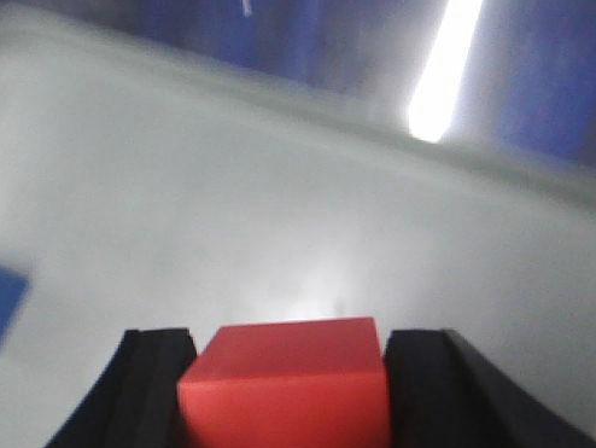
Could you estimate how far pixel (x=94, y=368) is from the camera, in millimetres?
Approximately 271 millimeters.

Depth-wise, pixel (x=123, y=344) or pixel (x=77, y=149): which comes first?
Pixel (x=123, y=344).

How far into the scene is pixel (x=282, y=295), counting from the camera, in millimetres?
Approximately 262 millimeters.

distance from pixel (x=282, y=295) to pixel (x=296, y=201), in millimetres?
Approximately 42 millimeters.

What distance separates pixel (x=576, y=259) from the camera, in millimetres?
Approximately 243 millimeters.

